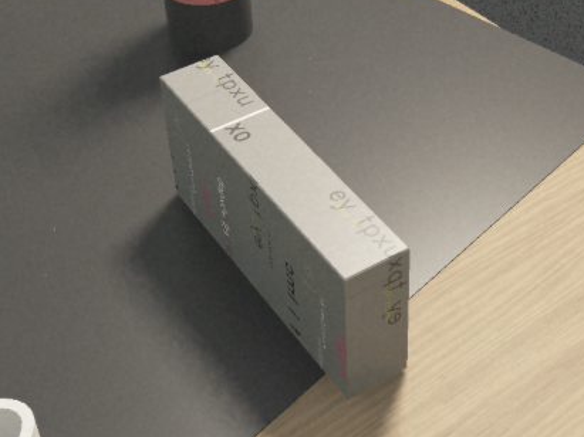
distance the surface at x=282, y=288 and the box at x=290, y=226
58 millimeters
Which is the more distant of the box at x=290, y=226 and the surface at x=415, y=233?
The surface at x=415, y=233
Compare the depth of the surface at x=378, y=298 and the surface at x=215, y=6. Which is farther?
The surface at x=215, y=6
